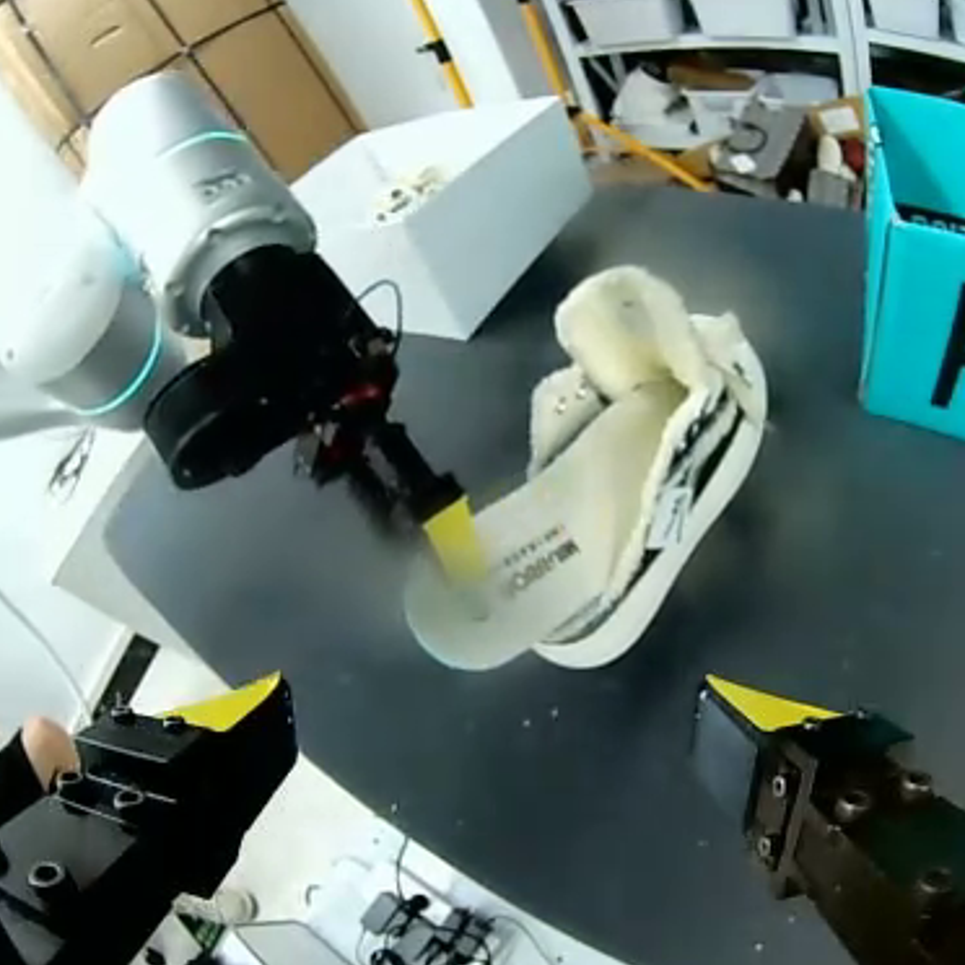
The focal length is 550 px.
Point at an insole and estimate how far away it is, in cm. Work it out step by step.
Pixel: (556, 535)
Edge pixels: (525, 483), (606, 585)
Span in pixels = sqrt((606 - 525)**2 + (585 - 483)**2) = 130 px
Actual span ~ 6.4 cm
Distance from the camera = focal length * actual span / span in pixels = 550 * 6.4 / 130 = 27.1 cm
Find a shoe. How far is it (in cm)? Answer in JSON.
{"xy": [683, 450], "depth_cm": 27.4}
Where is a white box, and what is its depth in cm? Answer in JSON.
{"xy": [509, 172], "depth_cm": 48.4}
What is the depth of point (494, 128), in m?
0.58
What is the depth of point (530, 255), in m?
0.55
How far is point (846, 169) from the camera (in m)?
1.30
